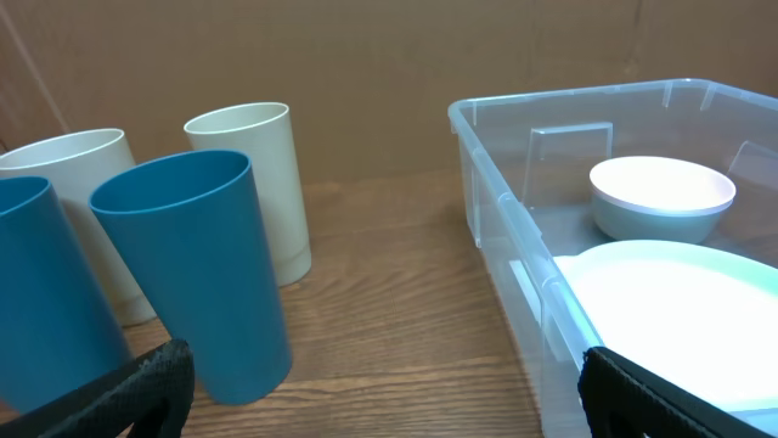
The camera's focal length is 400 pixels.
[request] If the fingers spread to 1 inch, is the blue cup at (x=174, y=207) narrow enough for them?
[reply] No.
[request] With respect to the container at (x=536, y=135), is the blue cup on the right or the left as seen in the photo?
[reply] Left.
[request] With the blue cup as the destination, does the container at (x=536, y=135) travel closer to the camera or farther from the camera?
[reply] Closer.
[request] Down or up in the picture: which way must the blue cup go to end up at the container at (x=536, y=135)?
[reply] Up.
